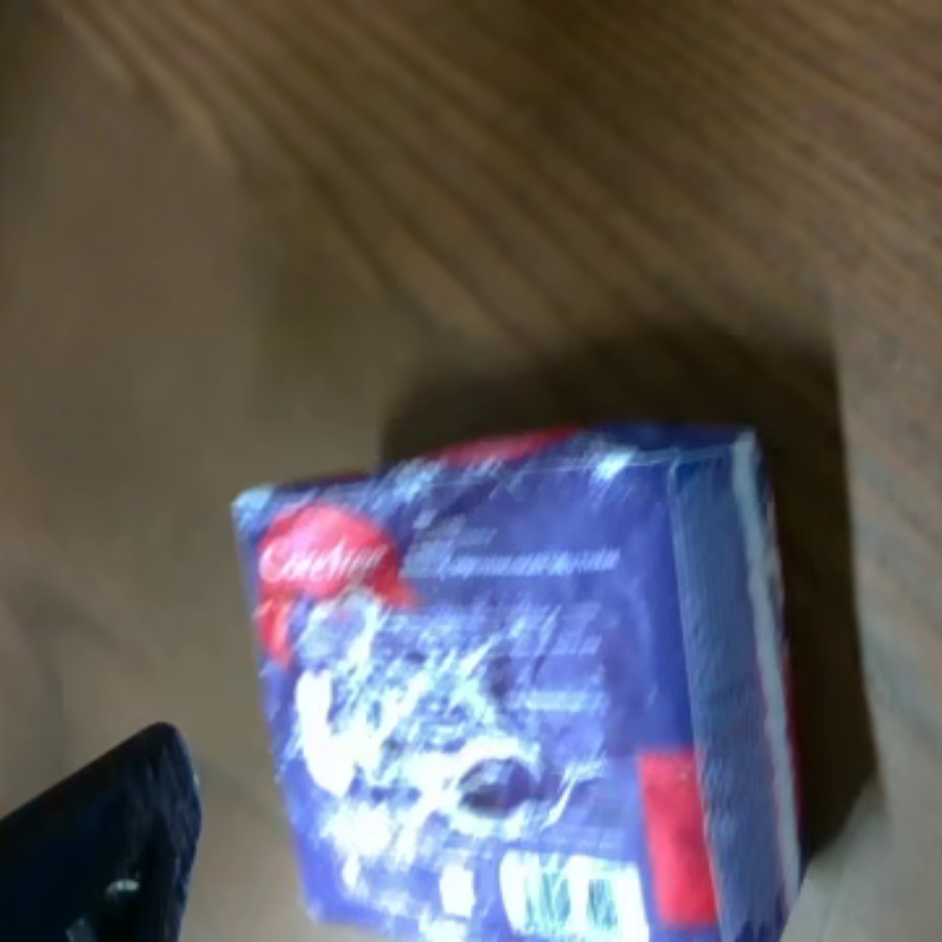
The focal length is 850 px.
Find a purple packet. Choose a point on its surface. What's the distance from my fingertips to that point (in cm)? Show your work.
Where the fingertips would meet: at (555, 779), depth ~ 9.5 cm
Purple packet: at (516, 592), depth ~ 17.6 cm
Forward = object depth - fingertip depth = 17.6 - 9.5 = 8.1 cm
Right of the fingertips ~ -0.8 cm
Down from the fingertips ~ -0.9 cm
Total distance = sqrt(forward**2 + right**2 + down**2) = sqrt(8.1**2 + (-0.8)**2 + (-0.9)**2) = 8.2 cm
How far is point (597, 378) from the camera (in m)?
0.229
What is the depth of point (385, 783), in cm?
19.9
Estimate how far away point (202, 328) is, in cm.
29.9
